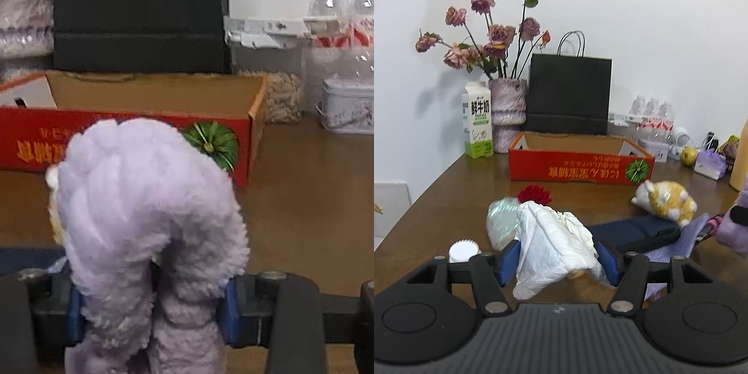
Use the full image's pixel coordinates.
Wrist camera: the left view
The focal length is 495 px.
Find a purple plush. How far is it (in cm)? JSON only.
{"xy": [147, 234], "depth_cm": 9.7}
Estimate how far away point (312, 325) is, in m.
0.077
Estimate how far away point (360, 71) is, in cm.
69.1
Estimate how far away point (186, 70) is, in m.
0.682
